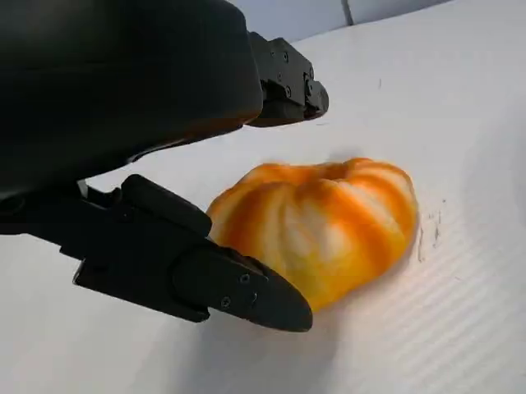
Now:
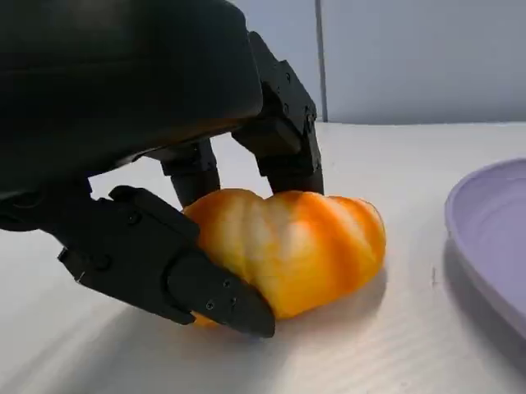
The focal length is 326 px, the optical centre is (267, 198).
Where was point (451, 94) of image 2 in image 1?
out of view
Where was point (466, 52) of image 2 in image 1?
out of view
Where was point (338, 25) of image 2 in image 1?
out of view
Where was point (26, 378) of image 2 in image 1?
out of view
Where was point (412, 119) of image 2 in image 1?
out of view
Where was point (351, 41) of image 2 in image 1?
out of view
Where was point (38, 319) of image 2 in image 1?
[166, 346]
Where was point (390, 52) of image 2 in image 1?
out of view
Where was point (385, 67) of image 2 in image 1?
out of view
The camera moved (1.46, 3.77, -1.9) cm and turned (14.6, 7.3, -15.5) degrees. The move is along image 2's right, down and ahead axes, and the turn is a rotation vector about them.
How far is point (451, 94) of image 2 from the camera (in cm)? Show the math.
In image 1: out of view, so can't triangulate
Depth by eye ≈ 37.3 cm
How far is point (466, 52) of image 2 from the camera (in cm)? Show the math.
In image 1: out of view, so can't triangulate
Depth by eye ≈ 34.7 cm
